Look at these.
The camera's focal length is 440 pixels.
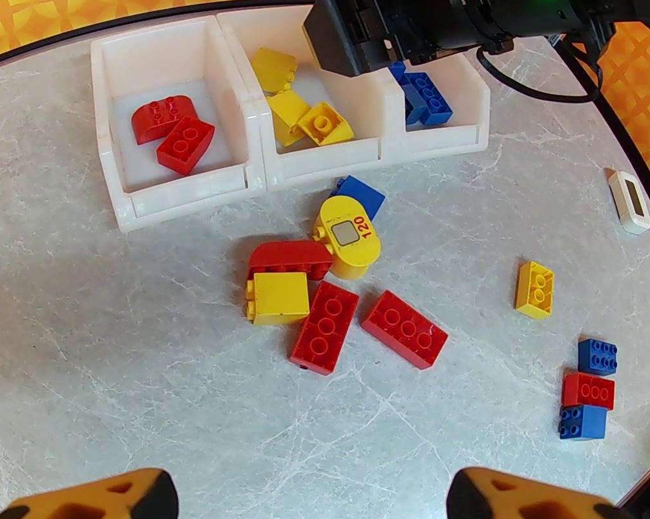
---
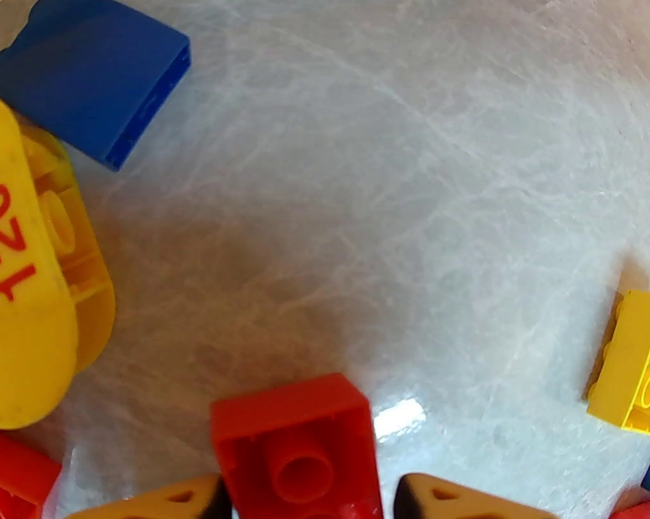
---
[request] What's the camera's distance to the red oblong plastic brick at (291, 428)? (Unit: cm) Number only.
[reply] 7.9
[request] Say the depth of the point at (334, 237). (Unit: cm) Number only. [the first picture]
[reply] 33.7
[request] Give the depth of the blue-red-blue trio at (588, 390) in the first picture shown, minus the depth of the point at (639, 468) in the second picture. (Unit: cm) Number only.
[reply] 19.7
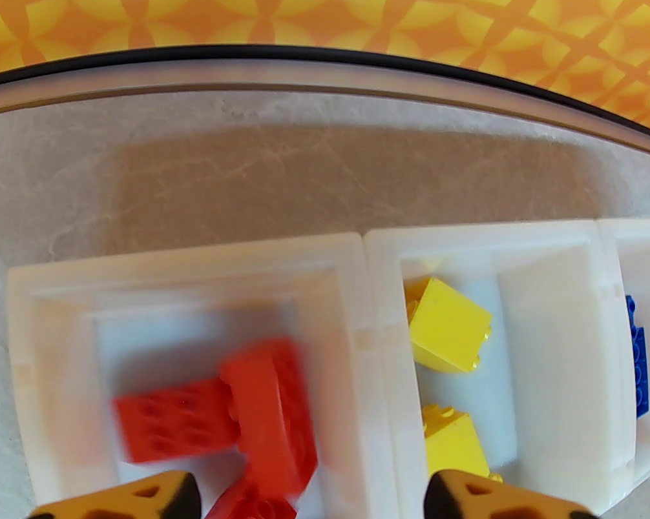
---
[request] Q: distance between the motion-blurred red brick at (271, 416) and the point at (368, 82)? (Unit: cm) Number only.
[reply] 21.6
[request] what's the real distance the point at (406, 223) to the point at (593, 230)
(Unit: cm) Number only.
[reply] 10.4
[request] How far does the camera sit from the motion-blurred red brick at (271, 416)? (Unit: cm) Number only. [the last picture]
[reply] 16.1
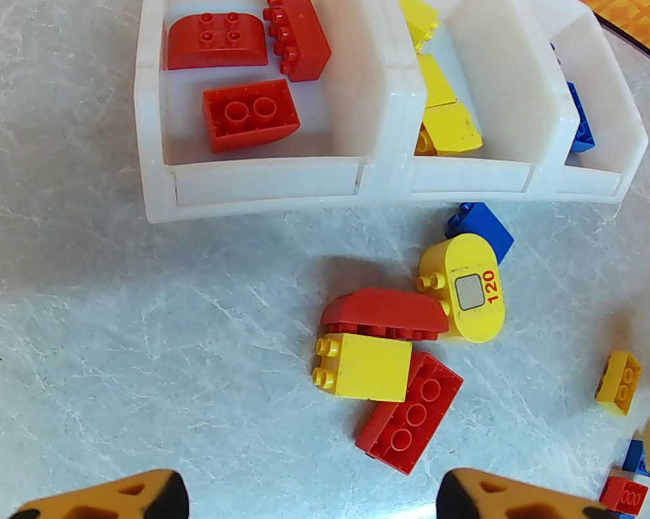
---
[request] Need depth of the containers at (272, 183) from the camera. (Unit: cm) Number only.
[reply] 20.2
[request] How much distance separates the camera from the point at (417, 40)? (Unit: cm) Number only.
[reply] 27.1
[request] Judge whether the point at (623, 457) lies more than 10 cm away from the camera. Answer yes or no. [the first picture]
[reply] Yes.
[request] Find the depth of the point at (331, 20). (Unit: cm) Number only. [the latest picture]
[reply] 23.4
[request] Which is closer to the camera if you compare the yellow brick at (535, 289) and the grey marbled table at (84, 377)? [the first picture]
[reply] grey marbled table
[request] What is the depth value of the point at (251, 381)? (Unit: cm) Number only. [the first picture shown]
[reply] 31.1
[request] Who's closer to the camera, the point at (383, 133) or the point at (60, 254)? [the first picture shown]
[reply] point at (60, 254)
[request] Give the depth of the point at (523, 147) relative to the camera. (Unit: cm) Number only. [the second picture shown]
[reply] 11.6
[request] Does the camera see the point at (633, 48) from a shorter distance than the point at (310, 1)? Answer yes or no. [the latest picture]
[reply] No.
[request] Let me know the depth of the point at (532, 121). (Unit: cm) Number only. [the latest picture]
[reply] 24.7
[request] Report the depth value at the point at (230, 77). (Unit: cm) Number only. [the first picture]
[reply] 32.1
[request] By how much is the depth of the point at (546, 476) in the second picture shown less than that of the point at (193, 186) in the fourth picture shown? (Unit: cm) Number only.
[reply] 6.1
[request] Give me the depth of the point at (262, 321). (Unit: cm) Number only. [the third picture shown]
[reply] 20.5
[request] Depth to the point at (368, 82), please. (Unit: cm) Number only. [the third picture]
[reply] 27.1
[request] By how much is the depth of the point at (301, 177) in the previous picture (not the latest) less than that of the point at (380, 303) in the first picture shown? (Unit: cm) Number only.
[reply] 11.4
